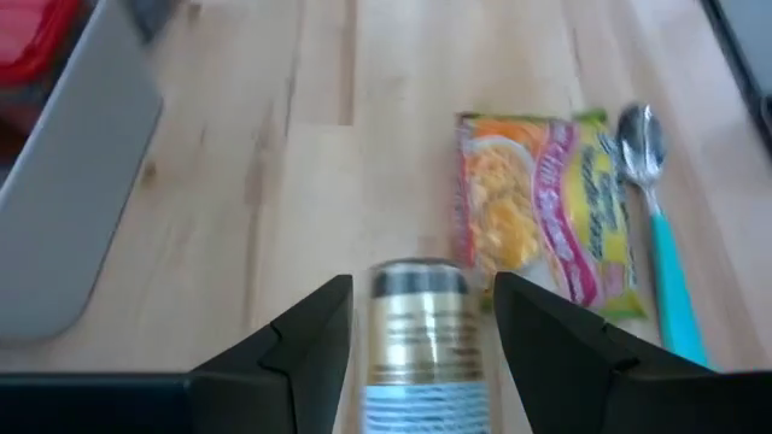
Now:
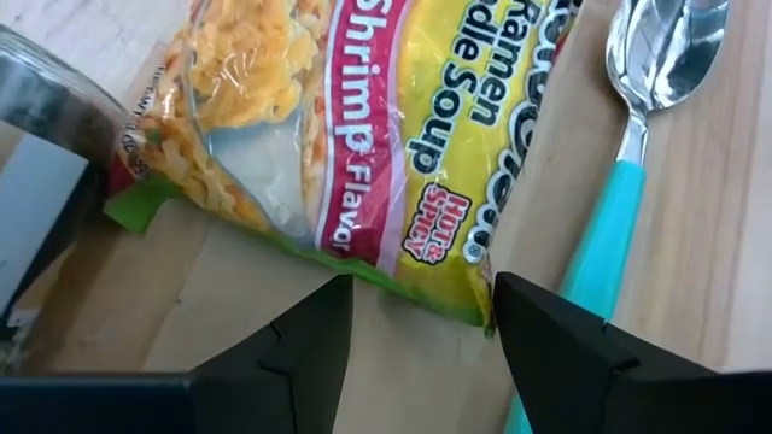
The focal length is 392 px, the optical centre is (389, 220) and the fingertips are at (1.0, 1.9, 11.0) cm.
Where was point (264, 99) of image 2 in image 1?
[523, 251]
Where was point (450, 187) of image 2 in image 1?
[612, 261]
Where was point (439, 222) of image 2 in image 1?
[615, 277]
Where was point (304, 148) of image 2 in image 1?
[549, 267]
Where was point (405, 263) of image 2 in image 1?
[609, 300]
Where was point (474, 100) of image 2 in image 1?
[606, 222]
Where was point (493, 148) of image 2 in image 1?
[622, 241]
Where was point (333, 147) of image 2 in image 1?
[560, 261]
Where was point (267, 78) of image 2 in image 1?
[521, 242]
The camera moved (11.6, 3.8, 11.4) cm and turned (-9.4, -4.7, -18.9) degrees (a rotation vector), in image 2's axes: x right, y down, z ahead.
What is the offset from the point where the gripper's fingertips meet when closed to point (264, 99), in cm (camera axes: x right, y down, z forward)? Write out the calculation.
In image 1: (523, 251)
Lens distortion: small
With the camera's turn undone = (523, 251) rotated by (9.4, 4.7, 18.9) degrees = (551, 236)
Parallax in x = 551 − 264 = 287 px
Pixels from centre = 551 − 389 = 162 px
Depth = (focal length × move right − pixels from centre × move ahead) / parallax = (392 × 11.6 − 162 × 11.4) / 287 = (4547.2 − 1846.8) / 287 = 2700.4 / 287 = 9.4 cm
Right of the camera = (x − centre x) × depth / focal length = (264 − 389) × 9.4 / 392 = -3.0 cm
Down from the camera = (y − centre y) × depth / focal length = (99 − 220) × 9.4 / 392 = -2.9 cm
From the fingertips = (right, down, depth) − fingertips = (-3.0, -2.9, 9.4) − (1.0, 1.9, 11.0) = (-4.0, -4.8, -1.6) cm
Between the fingers? no
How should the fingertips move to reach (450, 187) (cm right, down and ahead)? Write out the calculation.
In image 1: (612, 261)
Lens distortion: small
With the camera's turn undone = (612, 261) rotated by (9.4, 4.7, 18.9) degrees = (635, 276)
Parallax in x = 635 − 450 = 185 px
Pixels from centre = 635 − 389 = 246 px
Depth = (focal length × move right − pixels from centre × move ahead) / parallax = (392 × 11.6 − 246 × 11.4) / 185 = (4547.2 − 2804.4) / 185 = 1742.8 / 185 = 9.4 cm
Right of the camera = (x − centre x) × depth / focal length = (450 − 389) × 9.4 / 392 = 1.5 cm
Down from the camera = (y − centre y) × depth / focal length = (187 − 220) × 9.4 / 392 = -0.8 cm
From the fingertips = (right, down, depth) − fingertips = (1.5, -0.8, 9.4) − (1.0, 1.9, 11.0) = (0.5, -2.7, -1.6) cm
Between the fingers? no
